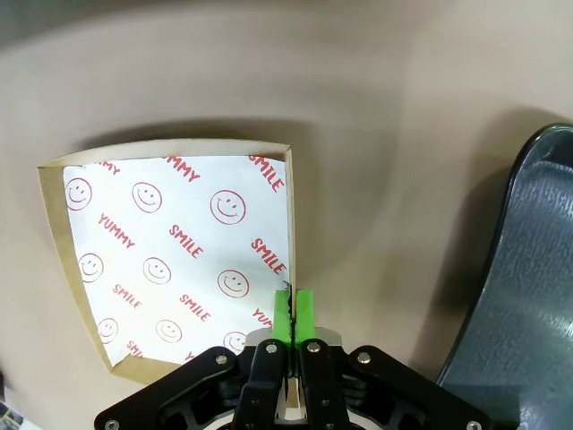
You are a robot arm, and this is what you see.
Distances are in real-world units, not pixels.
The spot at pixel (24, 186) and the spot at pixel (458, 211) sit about 25.8 centimetres from each other.
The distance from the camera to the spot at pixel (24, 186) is 16.3 centimetres.
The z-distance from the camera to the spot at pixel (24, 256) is 18.5 centimetres.
